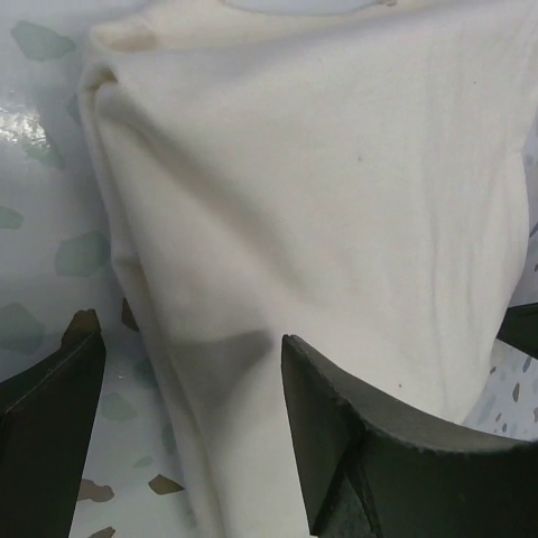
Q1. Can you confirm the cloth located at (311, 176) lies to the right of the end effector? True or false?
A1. true

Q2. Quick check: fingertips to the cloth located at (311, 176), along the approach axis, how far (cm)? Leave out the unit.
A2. 6.5

